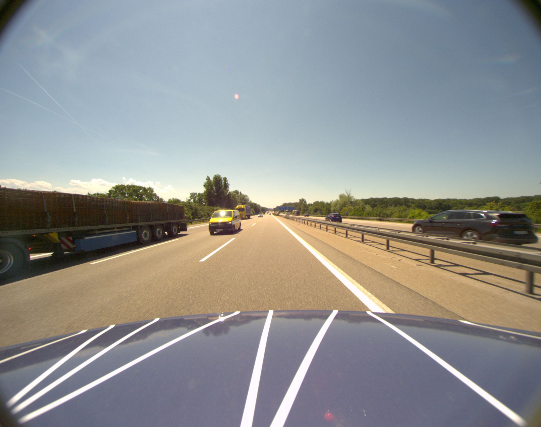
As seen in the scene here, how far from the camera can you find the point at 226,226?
1426cm

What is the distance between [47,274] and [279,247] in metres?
7.94

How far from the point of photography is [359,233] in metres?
8.95

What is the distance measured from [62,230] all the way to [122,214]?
107 inches

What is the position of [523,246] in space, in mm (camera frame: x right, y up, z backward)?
(8312, -1028, -6255)

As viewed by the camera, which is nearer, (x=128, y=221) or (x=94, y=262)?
(x=94, y=262)

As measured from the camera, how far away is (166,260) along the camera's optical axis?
23.3 feet

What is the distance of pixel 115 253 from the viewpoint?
8.69m

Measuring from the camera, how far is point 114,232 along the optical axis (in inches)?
341

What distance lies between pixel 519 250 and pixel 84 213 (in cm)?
1559

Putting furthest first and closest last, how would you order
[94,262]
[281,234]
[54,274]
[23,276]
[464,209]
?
[464,209] → [281,234] → [94,262] → [54,274] → [23,276]

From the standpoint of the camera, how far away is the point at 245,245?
999cm

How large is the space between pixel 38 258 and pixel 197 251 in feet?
15.3

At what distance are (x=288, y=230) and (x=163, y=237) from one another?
10.0 m

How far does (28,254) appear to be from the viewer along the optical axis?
17.7ft

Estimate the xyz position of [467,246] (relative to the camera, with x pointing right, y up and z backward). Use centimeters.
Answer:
(913, -146, -884)

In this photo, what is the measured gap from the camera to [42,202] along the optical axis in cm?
589

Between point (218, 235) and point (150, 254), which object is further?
point (218, 235)

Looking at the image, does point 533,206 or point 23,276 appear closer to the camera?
point 23,276

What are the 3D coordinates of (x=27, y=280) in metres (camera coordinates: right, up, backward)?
(-6.90, -1.82, -5.36)

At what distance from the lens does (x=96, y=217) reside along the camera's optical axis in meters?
7.77

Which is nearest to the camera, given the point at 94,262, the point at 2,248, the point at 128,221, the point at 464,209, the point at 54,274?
the point at 2,248

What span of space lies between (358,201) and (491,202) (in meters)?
50.2
